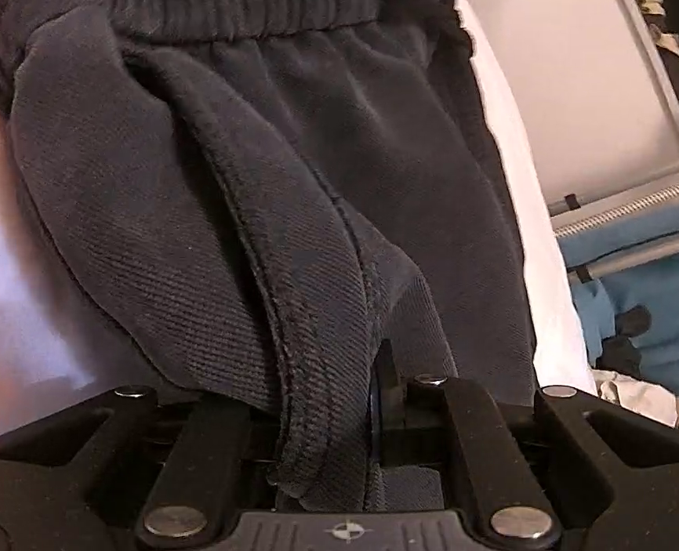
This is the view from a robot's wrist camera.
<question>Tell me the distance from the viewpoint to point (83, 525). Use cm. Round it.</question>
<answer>6cm</answer>
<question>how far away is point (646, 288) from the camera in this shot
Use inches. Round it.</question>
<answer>56in</answer>
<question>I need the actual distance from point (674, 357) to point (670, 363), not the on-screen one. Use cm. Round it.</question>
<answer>2cm</answer>
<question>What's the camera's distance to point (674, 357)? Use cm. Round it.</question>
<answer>139cm</answer>
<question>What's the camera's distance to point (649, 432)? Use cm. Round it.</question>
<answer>8cm</answer>
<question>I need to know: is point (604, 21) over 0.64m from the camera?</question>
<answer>yes</answer>
